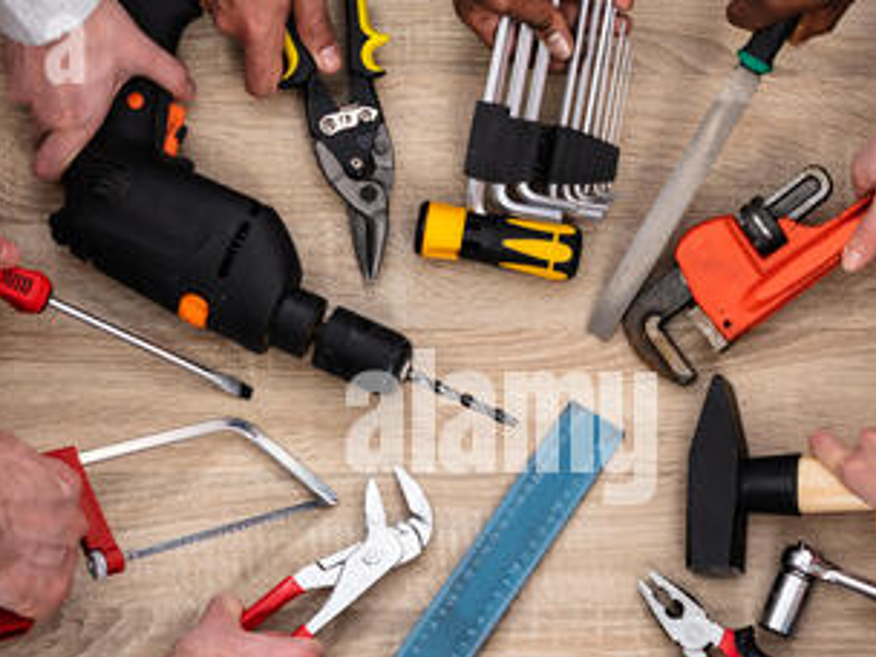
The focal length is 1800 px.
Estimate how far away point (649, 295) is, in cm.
116.2
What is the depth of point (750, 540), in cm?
116.9
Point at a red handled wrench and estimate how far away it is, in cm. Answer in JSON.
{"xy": [355, 560], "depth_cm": 114.1}
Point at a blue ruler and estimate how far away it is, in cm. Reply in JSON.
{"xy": [499, 560], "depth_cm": 115.8}
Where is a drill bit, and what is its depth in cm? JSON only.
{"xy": [459, 399], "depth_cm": 116.8}
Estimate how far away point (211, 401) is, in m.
1.165
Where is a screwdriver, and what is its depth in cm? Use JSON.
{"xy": [41, 298], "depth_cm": 110.5}
